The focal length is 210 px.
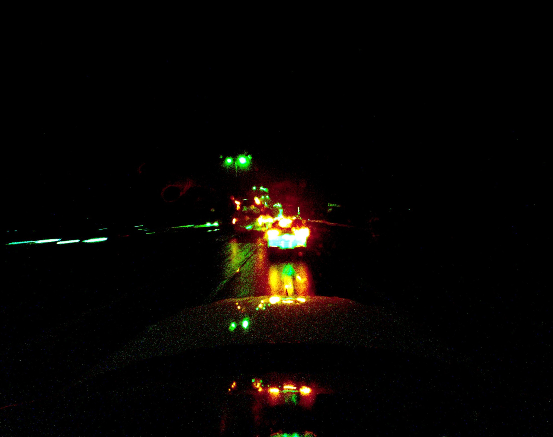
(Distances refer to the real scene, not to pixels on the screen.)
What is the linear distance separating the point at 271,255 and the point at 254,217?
1004 cm

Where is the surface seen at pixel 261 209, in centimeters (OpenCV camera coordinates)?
(-169, -65, 1811)

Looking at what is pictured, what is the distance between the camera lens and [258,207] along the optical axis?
18.2 meters

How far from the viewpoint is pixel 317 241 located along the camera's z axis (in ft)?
42.8

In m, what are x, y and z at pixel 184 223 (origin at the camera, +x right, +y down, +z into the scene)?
(-16.36, 1.07, 35.27)

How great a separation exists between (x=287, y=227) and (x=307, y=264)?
2056mm

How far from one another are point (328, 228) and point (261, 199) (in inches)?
404

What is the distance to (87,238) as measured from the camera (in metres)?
10.9

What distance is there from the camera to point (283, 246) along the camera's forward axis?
8369 millimetres

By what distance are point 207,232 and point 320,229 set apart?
1550 centimetres

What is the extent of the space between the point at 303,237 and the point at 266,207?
17.4 m

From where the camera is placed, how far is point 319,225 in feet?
115

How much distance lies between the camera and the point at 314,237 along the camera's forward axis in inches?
617

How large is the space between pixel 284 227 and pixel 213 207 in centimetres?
7497

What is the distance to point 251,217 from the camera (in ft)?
59.4

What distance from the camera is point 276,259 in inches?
306

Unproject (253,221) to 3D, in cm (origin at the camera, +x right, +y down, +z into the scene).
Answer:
(-233, 38, 1811)

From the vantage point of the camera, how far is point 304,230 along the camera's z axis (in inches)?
350
